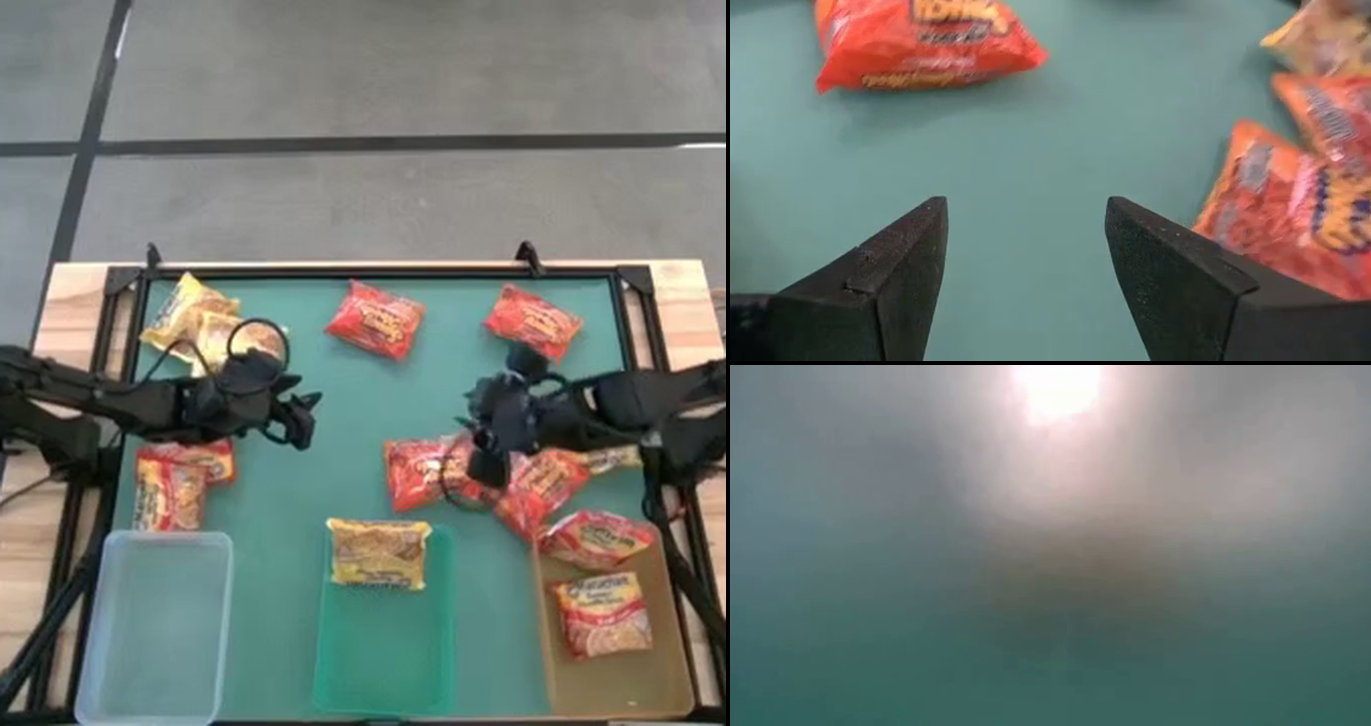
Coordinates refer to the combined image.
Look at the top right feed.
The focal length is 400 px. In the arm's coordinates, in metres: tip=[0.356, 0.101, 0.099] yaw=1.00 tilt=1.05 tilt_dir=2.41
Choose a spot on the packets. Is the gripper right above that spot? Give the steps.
Packets: at (914, 24)
Spot straight below the gripper: (956, 319)
Gap right in the picture: about -0.044 m
Gap up in the picture: about 0.159 m
Picture right, in the arm's axes = (cos(yaw), sin(yaw)) = (cos(1.00), sin(1.00)) = (0.540, 0.841)
Picture up, in the arm's axes = (-sin(yaw), cos(yaw)) = (-0.841, 0.540)
Move = gap right * picture right + gap up * picture up = -0.044 * (0.540, 0.841) + 0.159 * (-0.841, 0.540) = (-0.157, 0.049) m
Goal = tip + move = (0.356, 0.101) + (-0.157, 0.049) = (0.199, 0.150) m
Length of the move = sqrt((-0.157)^2 + 0.049^2) = 0.164 m
Lined up (within 0.02 m)? 0.164 >= 0.02, so no
